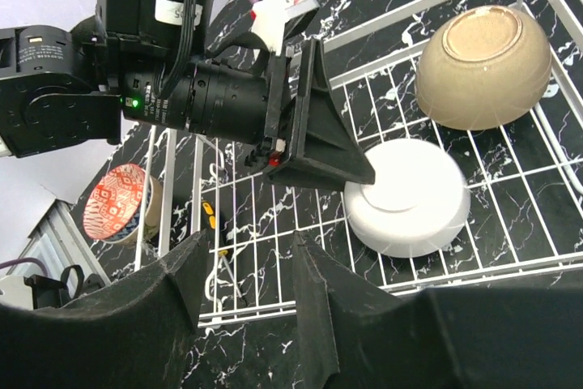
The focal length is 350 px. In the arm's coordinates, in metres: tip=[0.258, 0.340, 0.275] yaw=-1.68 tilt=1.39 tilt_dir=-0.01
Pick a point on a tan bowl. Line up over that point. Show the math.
Tan bowl: at (483, 72)
Where the gripper would land: (380, 320)
Offset right in the picture ≈ 0.136 m
Offset up in the picture ≈ 0.170 m
Picture right, in the arm's axes = (cos(yaw), sin(yaw)) = (cos(-1.68), sin(-1.68)) = (-0.109, -0.994)
Picture up, in the arm's axes = (-sin(yaw), cos(yaw)) = (0.994, -0.109)
Move = offset right * picture right + offset up * picture up = 0.136 * (-0.109, -0.994) + 0.170 * (0.994, -0.109) = (0.154, -0.154) m
Target = tip + move = (0.258, 0.340) + (0.154, -0.154) = (0.412, 0.186) m
Distance to move = sqrt(0.154^2 + (-0.154)^2) = 0.218 m
Lined up before the move (within 0.02 m)? 0.218 >= 0.02, so no
